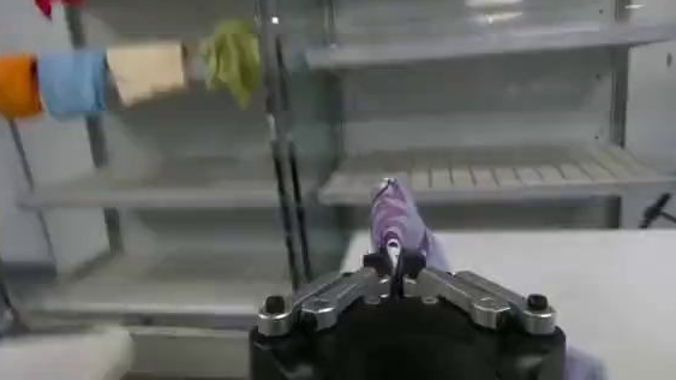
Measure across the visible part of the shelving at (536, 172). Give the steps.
Real span ≈ 86.6 cm
Opposite edges: (330, 181), (650, 168)
Apparent span = √((650 − 330)² + (181 − 168)²) = 320 px
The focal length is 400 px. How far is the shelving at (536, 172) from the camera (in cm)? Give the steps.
Distance from the camera = focal length × real span ÷ apparent span = 400 × 86.6 ÷ 320 = 108.2 cm
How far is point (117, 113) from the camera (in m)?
1.496
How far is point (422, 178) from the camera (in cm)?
112.5
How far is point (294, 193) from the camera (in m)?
0.975
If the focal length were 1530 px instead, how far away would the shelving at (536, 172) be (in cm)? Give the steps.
Distance from the camera = focal length × real span ÷ apparent span = 1530 × 86.6 ÷ 320 = 414.1 cm
